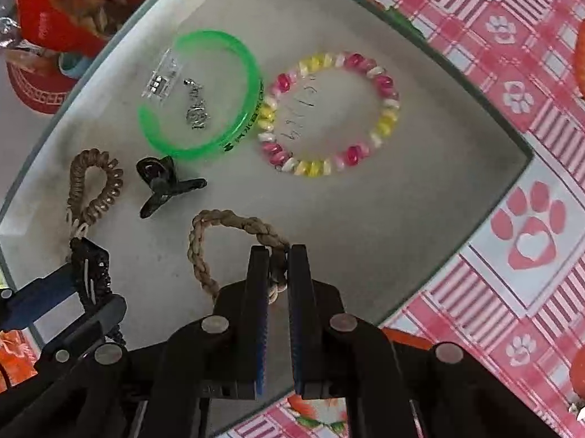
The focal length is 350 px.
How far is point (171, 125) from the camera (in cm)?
19.8
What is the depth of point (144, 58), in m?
0.21
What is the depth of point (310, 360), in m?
0.07
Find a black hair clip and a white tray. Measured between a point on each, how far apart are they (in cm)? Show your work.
Black hair clip: at (154, 171), depth ≈ 17.8 cm
White tray: at (382, 224), depth ≈ 15.9 cm
Offset in the image plane ≈ 11.9 cm
Depth offset = 17.8 - 15.9 = 1.9 cm
Distance = √(offset in the image plane² + depth offset²) = √(11.9² + 1.9²) = 12.1 cm
